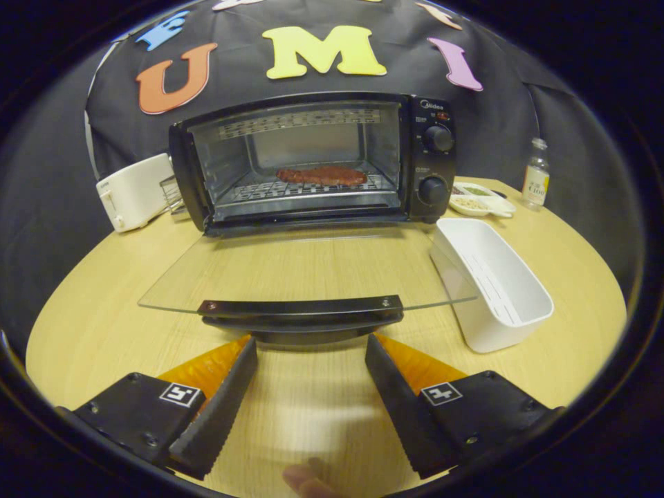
Q1. Checking: how far is the small divided dish located at (482, 201) from the toaster oven located at (314, 159)?
A1. 14.1 inches.

Q2. What distance separates the white rectangular bin located at (490, 280) from the camera?
A2. 7.0 inches.

Q3. please estimate depth for pixel (287, 319)
A3. 5.1 inches.

Q4. From where the camera stands, is the white appliance located at (134, 191) or pixel (382, 252) closer?
A4. Pixel (382, 252).

Q5. From pixel (200, 343), how far is the white rectangular bin located at (490, 280)?
A5. 10.7 inches.

